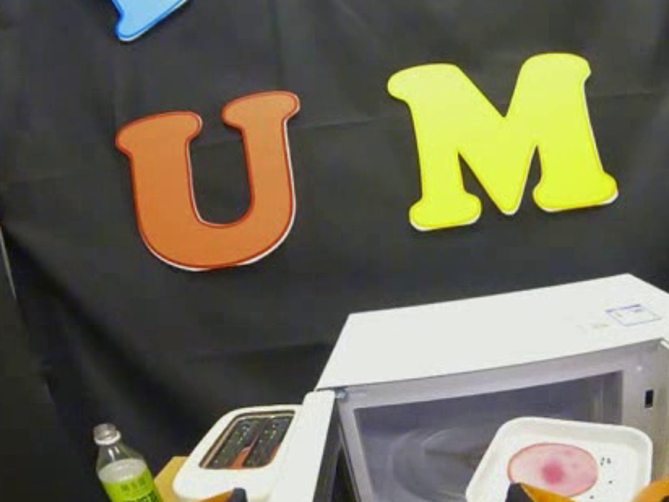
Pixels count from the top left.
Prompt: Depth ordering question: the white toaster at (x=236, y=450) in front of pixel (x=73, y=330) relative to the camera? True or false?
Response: true

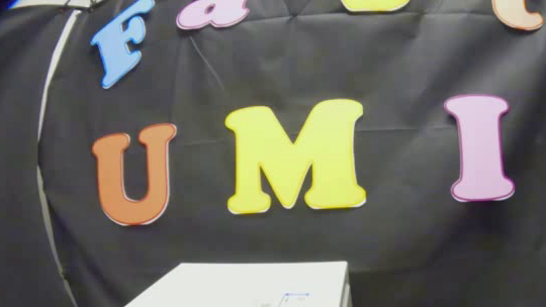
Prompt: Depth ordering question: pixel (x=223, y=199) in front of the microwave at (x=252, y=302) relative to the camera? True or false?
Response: false

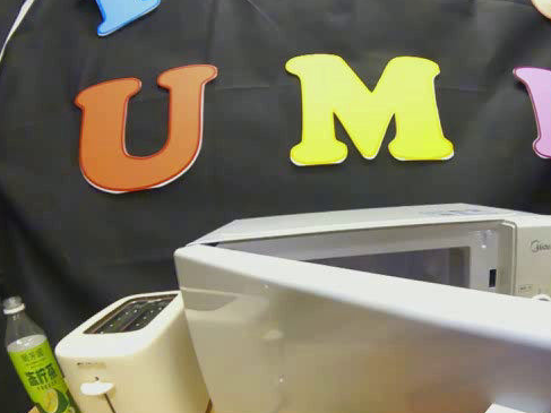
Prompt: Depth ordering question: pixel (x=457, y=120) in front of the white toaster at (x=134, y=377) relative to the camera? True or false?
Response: false

